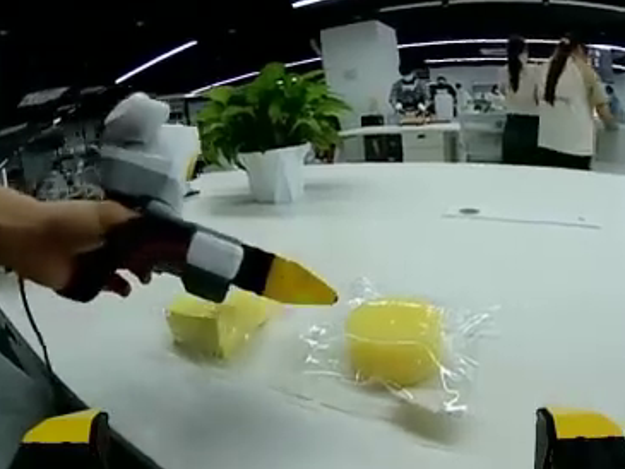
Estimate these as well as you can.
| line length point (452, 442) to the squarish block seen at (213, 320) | 8 inches |
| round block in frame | yep |
